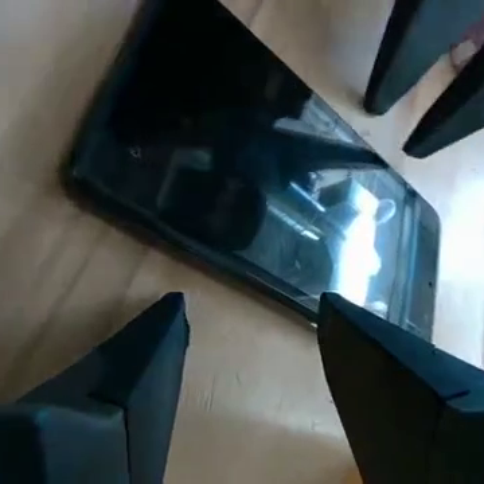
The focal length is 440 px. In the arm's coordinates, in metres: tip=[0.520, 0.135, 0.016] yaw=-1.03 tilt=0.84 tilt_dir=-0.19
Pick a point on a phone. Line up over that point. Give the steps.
Phone: pixel (250, 229)
Spot straight below the gripper: (238, 317)
Gap right in the image ≈ -0.001 m
Gap up in the image ≈ 0.022 m
Image right, in the arm's axes = (cos(yaw), sin(yaw)) = (cos(-1.03), sin(-1.03)) = (0.515, -0.857)
Image up, in the arm's axes = (-sin(yaw), cos(yaw)) = (0.857, 0.515)
Move = gap right × image right + gap up × image up = -0.001 × (0.515, -0.857) + 0.022 × (0.857, 0.515) = (0.018, 0.012) m
New position = tip + move = (0.520, 0.135) + (0.018, 0.012) = (0.538, 0.147) m
Distance to move = √(0.018² + 0.012²) = 0.022 m
Lined up to begin with (within 0.02 m)? 0.022 ≥ 0.02, so no
